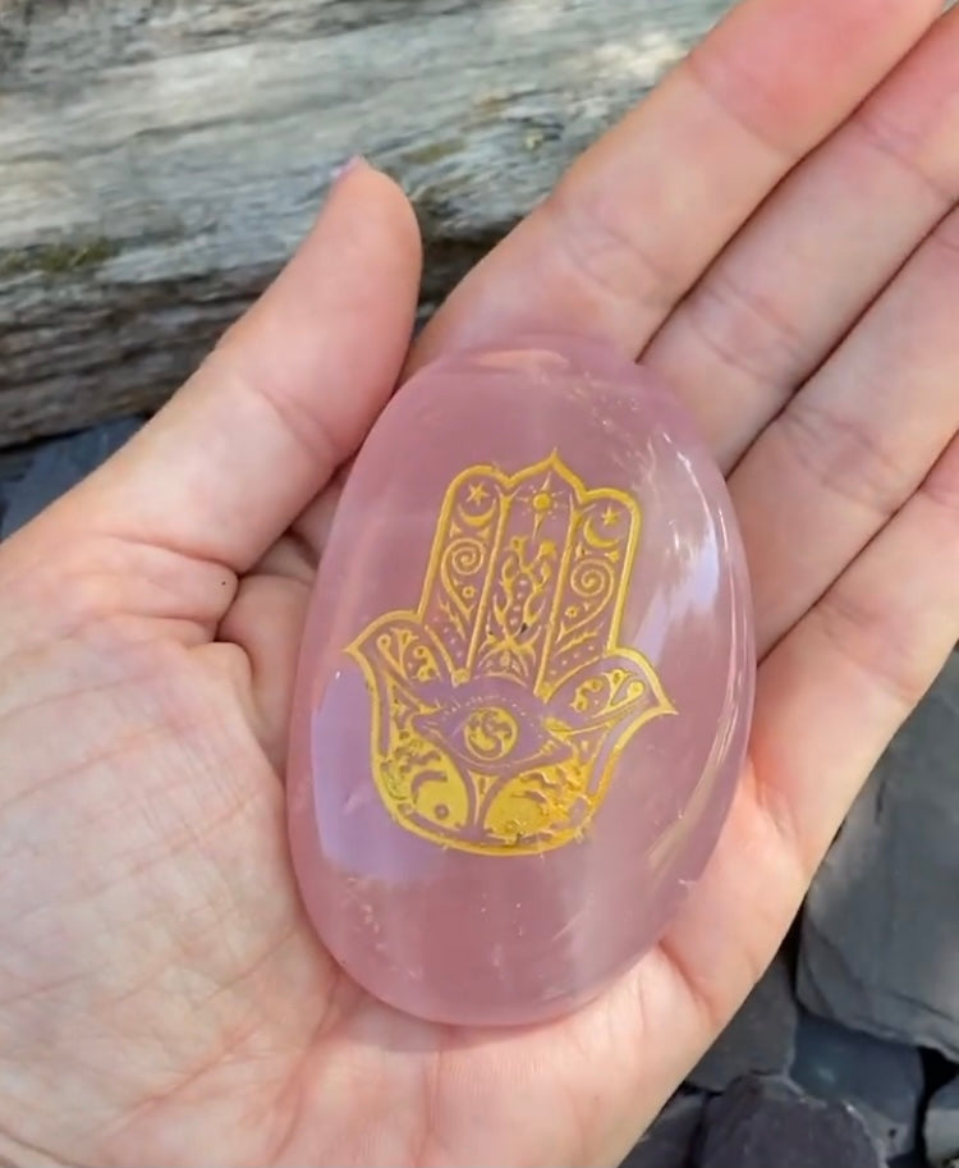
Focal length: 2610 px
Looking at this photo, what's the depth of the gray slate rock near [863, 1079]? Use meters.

I'd say 0.374 meters.

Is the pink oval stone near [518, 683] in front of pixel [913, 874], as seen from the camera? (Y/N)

Y

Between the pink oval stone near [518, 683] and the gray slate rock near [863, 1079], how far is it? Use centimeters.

It comes to 10.8 centimeters.

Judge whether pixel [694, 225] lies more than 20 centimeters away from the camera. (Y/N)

Y

